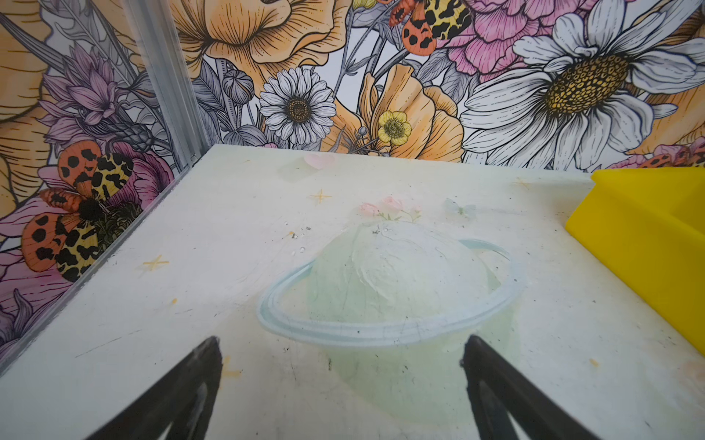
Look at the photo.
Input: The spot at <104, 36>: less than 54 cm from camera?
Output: Yes.
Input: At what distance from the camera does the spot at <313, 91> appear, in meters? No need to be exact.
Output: 0.41 m.
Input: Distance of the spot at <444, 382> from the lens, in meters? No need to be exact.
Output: 0.19 m.
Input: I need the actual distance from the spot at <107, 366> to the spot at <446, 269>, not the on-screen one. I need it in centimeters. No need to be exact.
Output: 30 cm.
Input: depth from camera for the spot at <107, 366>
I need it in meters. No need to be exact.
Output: 0.18 m.
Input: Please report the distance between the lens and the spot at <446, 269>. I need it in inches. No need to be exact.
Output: 11 in.
